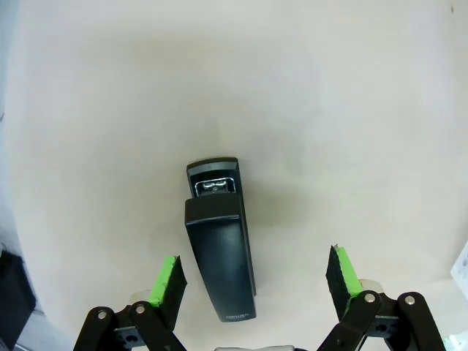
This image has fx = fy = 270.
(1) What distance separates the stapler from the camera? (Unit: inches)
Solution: 5.3 inches
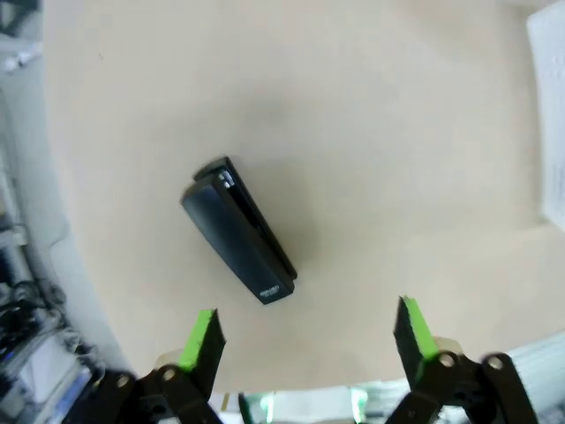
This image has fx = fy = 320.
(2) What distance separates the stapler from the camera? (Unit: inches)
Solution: 8.5 inches
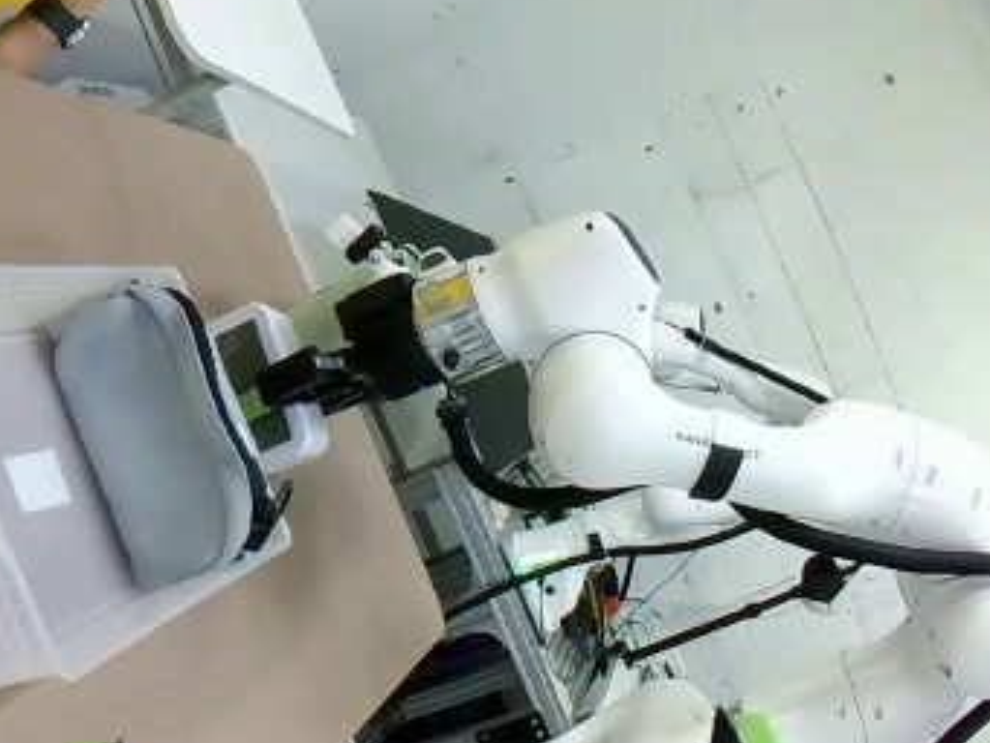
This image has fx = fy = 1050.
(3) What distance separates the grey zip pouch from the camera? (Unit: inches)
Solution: 25.7 inches
